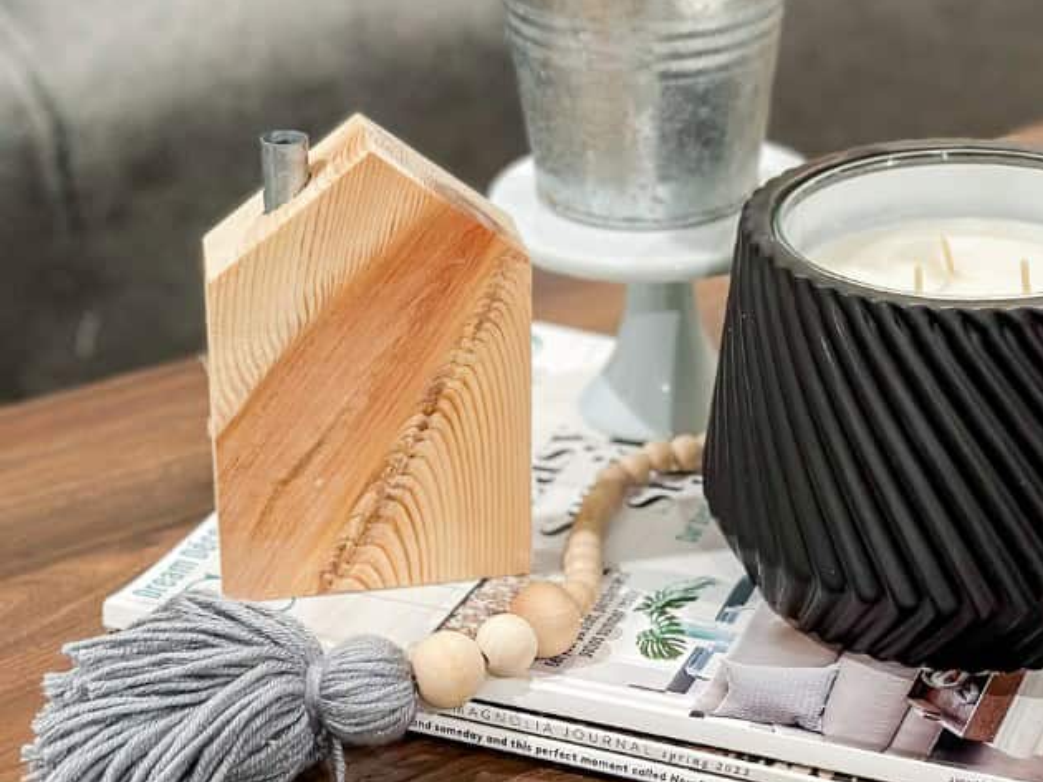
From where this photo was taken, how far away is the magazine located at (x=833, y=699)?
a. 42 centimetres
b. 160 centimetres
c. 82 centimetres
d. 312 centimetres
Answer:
c
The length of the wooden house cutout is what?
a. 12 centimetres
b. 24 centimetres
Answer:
a
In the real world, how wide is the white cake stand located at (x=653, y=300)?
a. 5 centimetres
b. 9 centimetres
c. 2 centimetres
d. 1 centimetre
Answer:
b
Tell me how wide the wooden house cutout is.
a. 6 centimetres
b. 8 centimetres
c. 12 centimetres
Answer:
b
